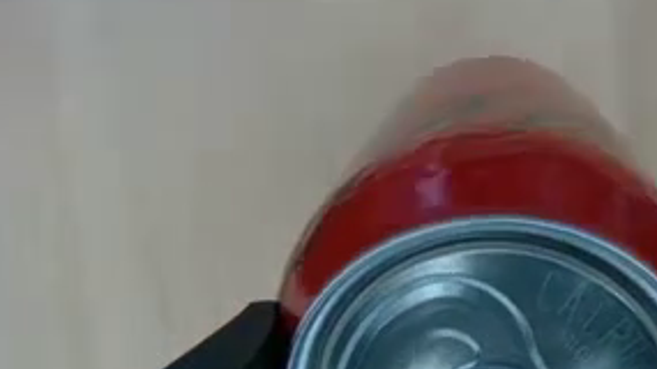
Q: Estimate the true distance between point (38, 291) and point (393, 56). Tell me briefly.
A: About 15.1 cm, straight-line.
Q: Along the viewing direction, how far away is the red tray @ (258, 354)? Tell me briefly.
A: I don't see any red tray in this image.
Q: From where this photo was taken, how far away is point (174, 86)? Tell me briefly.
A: Around 25.7 cm.
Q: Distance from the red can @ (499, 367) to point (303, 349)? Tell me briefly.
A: Approximately 2.4 cm.
